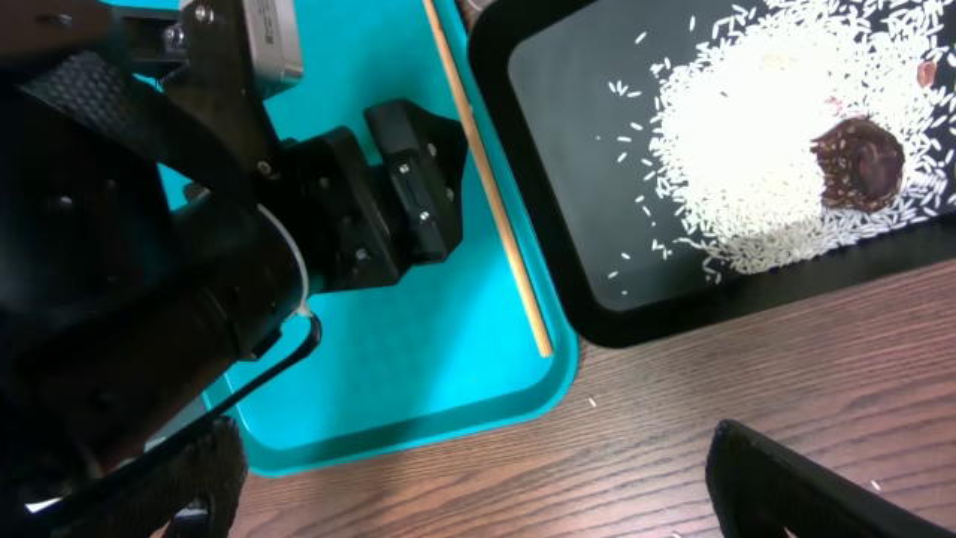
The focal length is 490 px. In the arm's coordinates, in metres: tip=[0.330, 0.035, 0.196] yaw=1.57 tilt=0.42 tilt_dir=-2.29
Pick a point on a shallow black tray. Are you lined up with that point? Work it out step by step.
Shallow black tray: pixel (599, 323)
Where the gripper would land: (585, 276)
Gap right in the image ≈ 0.010 m
Gap up in the image ≈ -0.026 m
Image right, in the arm's axes = (cos(yaw), sin(yaw)) = (cos(1.57), sin(1.57)) = (0.001, 1.000)
Image up, in the arm's axes = (-sin(yaw), cos(yaw)) = (-1.000, 0.001)
Move = gap right × image right + gap up × image up = 0.010 × (0.001, 1.000) + (-0.026) × (-1.000, 0.001) = (0.026, 0.010) m
Target = tip + move = (0.330, 0.035) + (0.026, 0.010) = (0.356, 0.045) m
Length of the move = √(0.026² + 0.010²) = 0.028 m
Lined up (within 0.02 m)? 0.028 ≥ 0.02, so no
